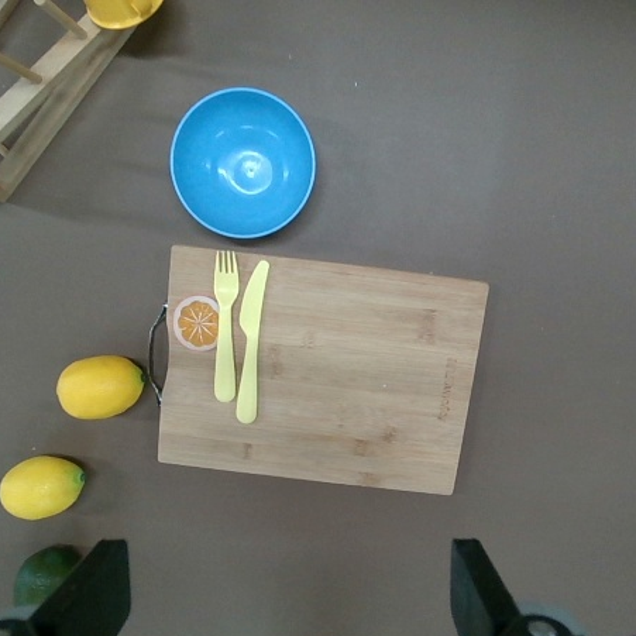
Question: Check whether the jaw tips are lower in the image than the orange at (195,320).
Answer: Yes

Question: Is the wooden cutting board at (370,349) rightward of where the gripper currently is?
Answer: Yes

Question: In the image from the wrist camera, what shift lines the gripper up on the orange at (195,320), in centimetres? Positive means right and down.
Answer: (-12.6, -5.1)

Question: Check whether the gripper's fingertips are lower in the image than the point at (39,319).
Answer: Yes

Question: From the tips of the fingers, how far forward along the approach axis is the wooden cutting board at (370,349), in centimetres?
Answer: 41.6

